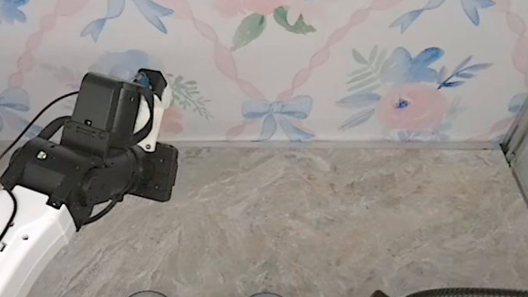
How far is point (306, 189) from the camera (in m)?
1.180
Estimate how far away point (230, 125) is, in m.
1.257
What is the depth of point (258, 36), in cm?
109.6
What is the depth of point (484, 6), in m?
1.052
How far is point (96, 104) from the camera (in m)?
0.574
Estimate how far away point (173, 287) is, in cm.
102.9
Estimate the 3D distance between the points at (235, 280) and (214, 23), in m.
0.467
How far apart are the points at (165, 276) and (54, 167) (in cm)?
54.1
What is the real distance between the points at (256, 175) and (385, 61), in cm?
33.2
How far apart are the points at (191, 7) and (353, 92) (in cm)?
37.7
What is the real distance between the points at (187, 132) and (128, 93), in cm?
68.5
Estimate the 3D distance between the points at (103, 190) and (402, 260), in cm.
69.5
